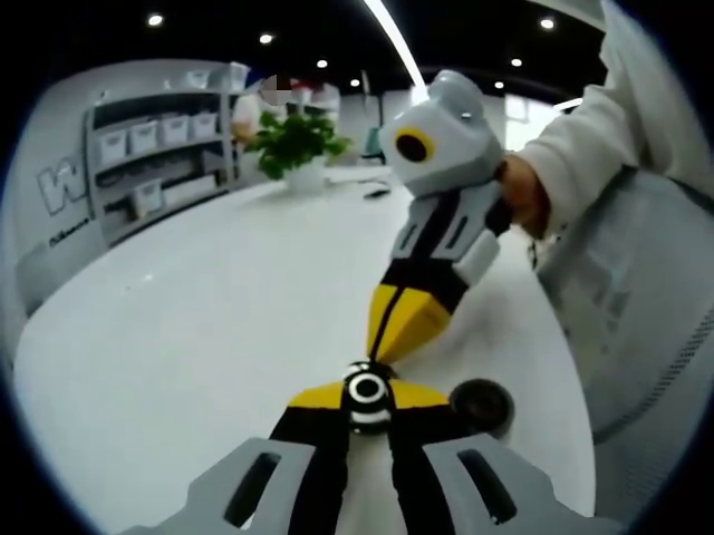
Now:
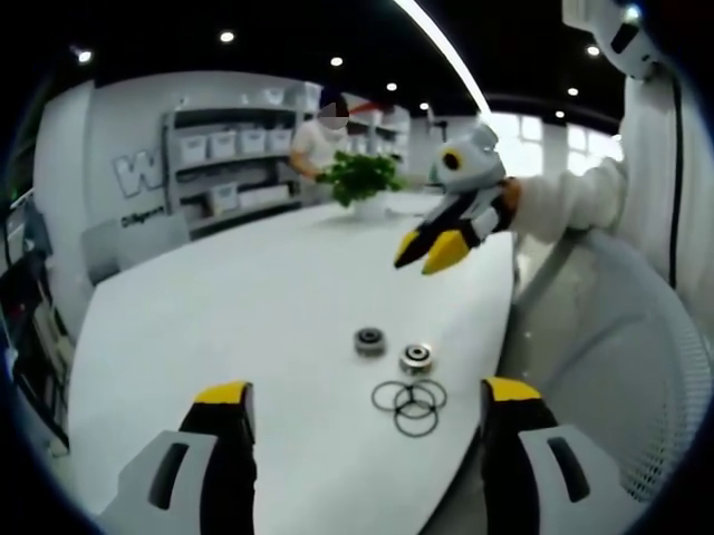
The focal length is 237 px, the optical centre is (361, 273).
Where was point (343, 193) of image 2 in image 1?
[273, 163]
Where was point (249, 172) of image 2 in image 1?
[173, 166]
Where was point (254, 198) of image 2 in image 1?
[180, 194]
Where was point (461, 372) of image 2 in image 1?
[544, 405]
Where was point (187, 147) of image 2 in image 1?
[107, 145]
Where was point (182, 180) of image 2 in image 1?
[104, 184]
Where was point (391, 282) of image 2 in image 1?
[360, 262]
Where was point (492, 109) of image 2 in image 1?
[427, 82]
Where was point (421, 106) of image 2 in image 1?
[351, 82]
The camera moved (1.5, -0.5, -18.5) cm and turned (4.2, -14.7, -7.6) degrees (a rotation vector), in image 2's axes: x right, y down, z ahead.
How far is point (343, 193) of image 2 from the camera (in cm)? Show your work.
Same point in image 1: (273, 163)
Lens distortion: too large to triangulate
Estimated depth ≈ 92.6 cm
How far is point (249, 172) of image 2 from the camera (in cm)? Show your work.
Same point in image 1: (173, 166)
Lens distortion: too large to triangulate
Estimated depth ≈ 247.9 cm
